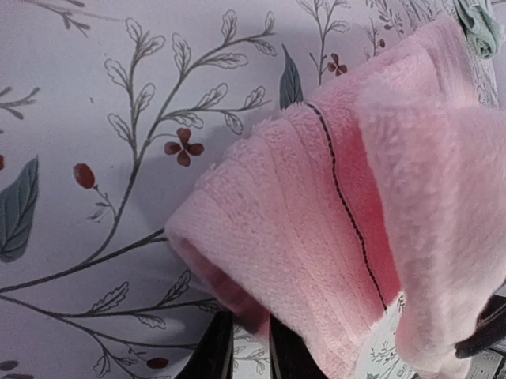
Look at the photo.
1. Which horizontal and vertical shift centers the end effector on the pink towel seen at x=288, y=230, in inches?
right by 0.5 inches, then up by 1.3 inches
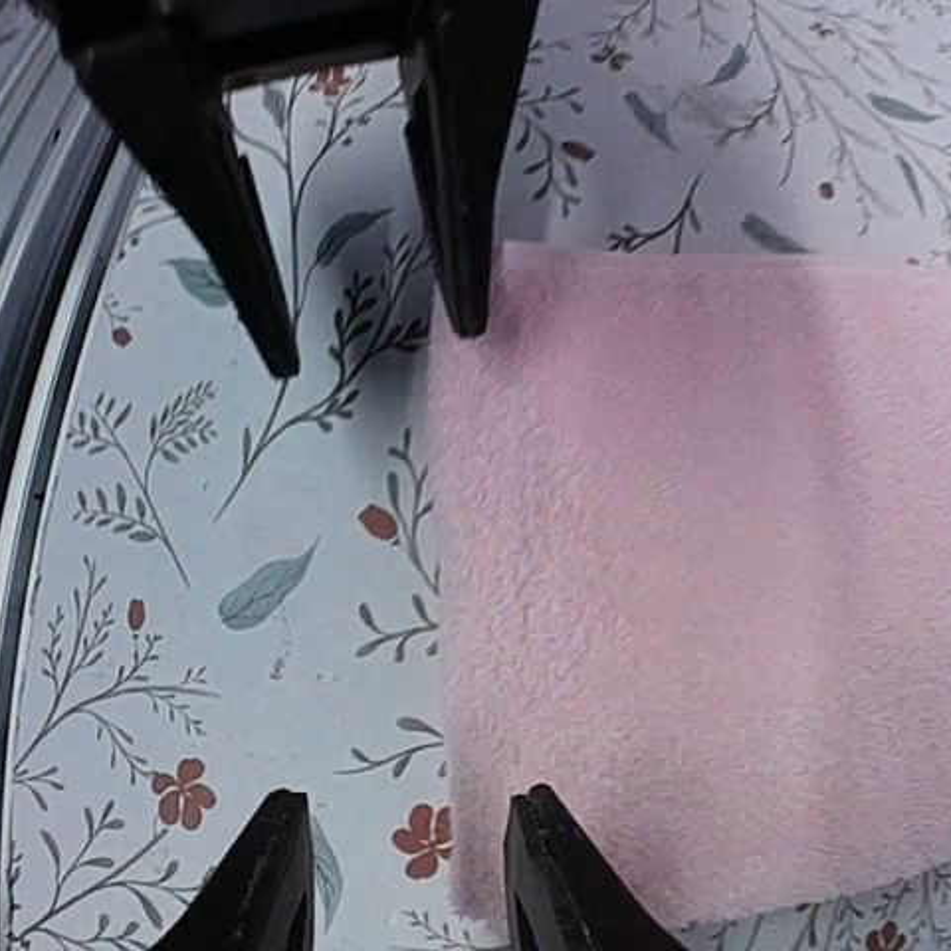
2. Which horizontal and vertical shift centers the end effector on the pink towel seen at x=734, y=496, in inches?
right by 3.0 inches, then up by 0.9 inches
